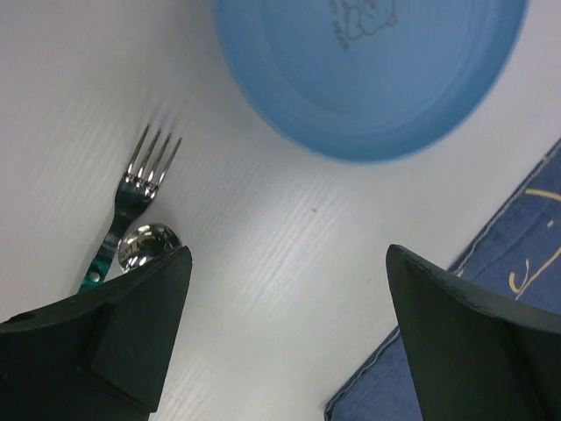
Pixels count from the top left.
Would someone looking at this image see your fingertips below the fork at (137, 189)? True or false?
True
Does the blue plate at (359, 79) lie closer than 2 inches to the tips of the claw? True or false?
False
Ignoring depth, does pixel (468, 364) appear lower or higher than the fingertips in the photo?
Lower
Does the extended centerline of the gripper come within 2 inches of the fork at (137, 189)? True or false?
False
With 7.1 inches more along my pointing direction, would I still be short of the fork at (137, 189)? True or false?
False
